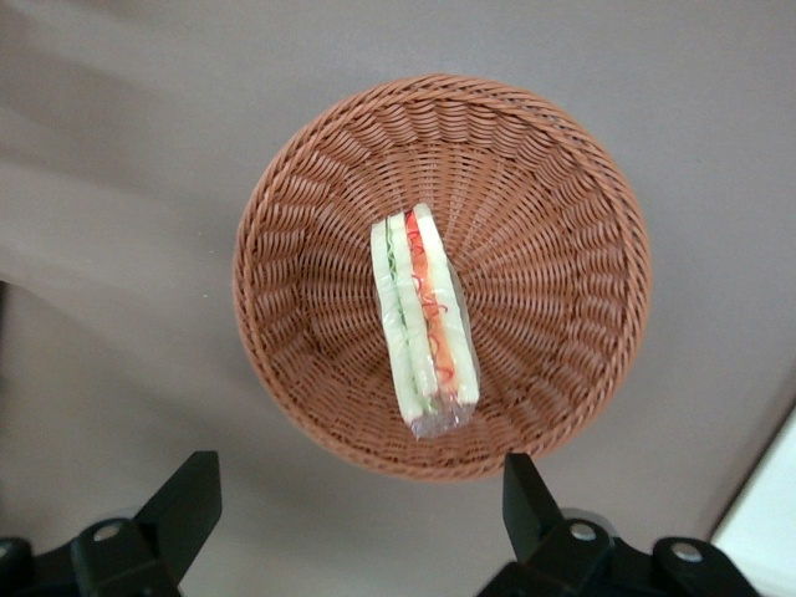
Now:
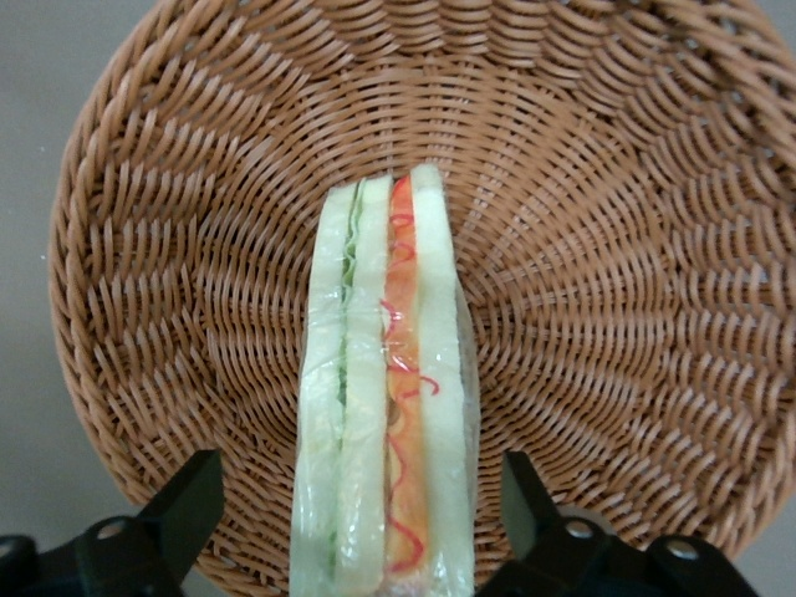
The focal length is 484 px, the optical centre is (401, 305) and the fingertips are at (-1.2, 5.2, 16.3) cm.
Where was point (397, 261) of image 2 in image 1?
[416, 255]
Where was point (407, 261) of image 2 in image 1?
[421, 254]
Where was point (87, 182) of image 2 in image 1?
[251, 246]
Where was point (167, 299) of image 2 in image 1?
[288, 303]
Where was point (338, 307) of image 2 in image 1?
[392, 283]
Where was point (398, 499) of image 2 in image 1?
[438, 358]
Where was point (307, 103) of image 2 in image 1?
[349, 181]
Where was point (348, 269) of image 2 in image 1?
[392, 264]
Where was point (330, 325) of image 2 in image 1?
[389, 292]
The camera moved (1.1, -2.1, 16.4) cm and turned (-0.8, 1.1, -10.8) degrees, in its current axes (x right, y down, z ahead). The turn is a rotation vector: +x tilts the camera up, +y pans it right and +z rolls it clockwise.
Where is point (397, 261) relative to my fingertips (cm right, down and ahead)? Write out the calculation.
Same point in image 1: (416, 255)
Lens distortion: small, but the point shifts too little to triangulate reliably
Depth by eye ≈ 15.7 cm
Right of the camera = (x - centre x) · depth / focal length = (397 - 401) · 15.7 / 484 = -0.1 cm
Down from the camera = (y - centre y) · depth / focal length = (261 - 305) · 15.7 / 484 = -1.4 cm
From the fingertips = (right, down, depth) - fingertips = (-0.1, -1.4, 15.7) - (-1.2, 5.2, 16.3) = (1.1, -6.6, -0.6) cm
Between the fingers? no
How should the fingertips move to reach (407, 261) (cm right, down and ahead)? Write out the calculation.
Same point in image 1: (421, 254)
Lens distortion: small, but the point shifts too little to triangulate reliably
Depth by eye ≈ 15.6 cm
Right of the camera = (x - centre x) · depth / focal length = (407 - 401) · 15.6 / 484 = 0.2 cm
Down from the camera = (y - centre y) · depth / focal length = (261 - 305) · 15.6 / 484 = -1.4 cm
From the fingertips = (right, down, depth) - fingertips = (0.2, -1.4, 15.6) - (-1.2, 5.2, 16.3) = (1.4, -6.6, -0.7) cm
Between the fingers? no
